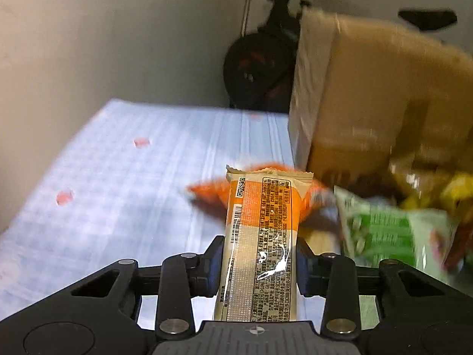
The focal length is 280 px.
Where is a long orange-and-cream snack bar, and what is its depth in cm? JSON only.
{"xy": [258, 287], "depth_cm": 11.0}
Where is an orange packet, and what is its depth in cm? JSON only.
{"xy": [213, 191], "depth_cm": 33.3}
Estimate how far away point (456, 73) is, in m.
0.215
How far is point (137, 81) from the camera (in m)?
1.067
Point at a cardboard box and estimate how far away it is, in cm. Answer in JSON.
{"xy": [380, 90], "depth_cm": 24.7}
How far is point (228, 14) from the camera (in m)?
1.274
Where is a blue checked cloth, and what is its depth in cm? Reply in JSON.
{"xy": [112, 198], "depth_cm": 32.2}
